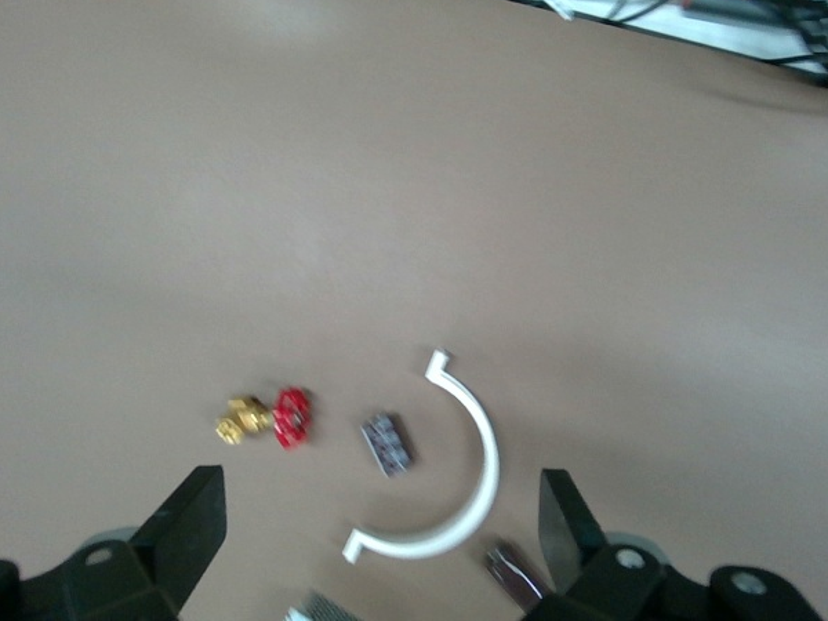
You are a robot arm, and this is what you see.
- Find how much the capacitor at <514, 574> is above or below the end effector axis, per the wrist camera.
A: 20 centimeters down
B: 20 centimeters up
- A
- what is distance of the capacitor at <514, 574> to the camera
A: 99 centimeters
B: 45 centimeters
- B
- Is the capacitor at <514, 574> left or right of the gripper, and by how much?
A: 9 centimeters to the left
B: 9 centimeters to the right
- B
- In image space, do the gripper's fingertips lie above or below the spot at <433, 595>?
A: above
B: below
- A
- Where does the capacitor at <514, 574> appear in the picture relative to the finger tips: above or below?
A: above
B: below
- B
